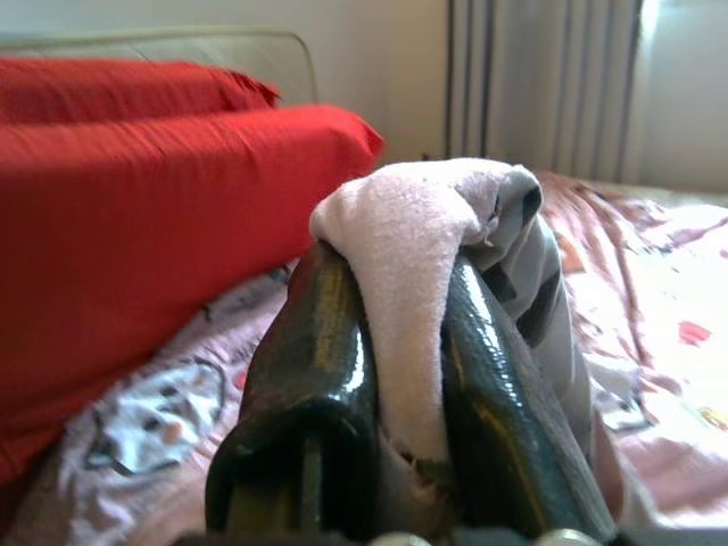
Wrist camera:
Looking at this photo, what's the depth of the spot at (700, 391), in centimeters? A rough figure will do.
60 cm
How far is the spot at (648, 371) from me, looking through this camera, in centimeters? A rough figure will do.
62 cm
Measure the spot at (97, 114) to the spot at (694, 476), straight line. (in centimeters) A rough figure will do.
90 cm
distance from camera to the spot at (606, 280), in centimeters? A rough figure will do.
86 cm
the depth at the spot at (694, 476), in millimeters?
478 mm
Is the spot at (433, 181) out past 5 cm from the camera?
yes
